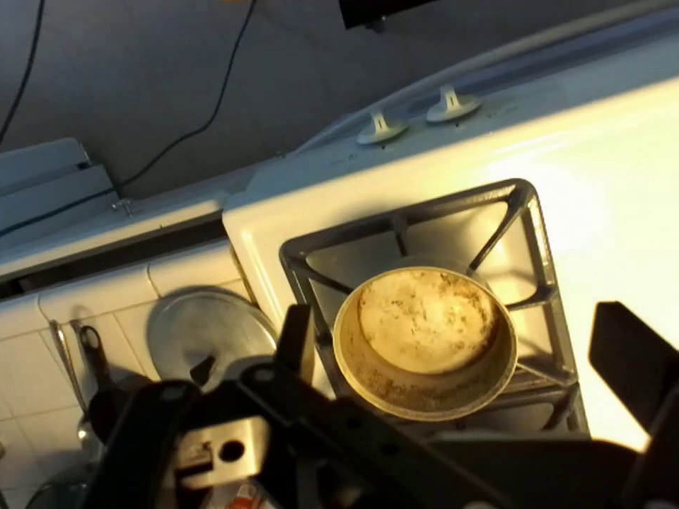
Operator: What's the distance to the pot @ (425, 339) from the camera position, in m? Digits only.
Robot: 0.519
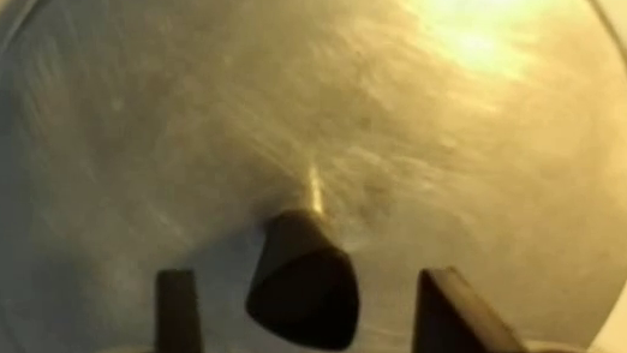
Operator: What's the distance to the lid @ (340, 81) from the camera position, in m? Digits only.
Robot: 0.190
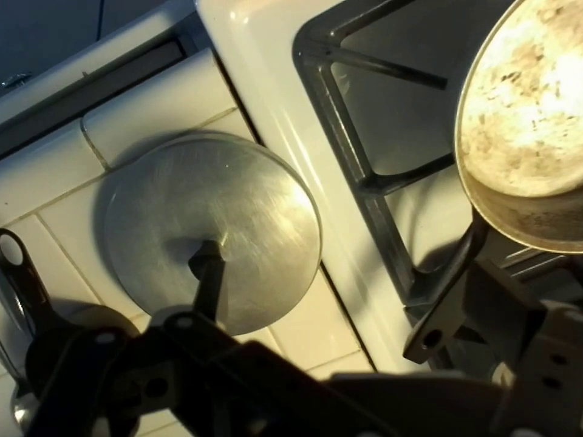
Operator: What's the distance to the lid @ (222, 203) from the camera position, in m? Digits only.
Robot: 0.301
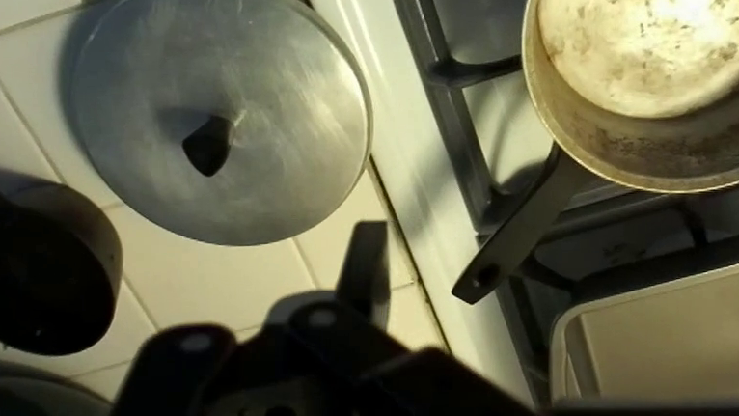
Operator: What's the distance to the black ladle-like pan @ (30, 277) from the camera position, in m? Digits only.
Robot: 0.434
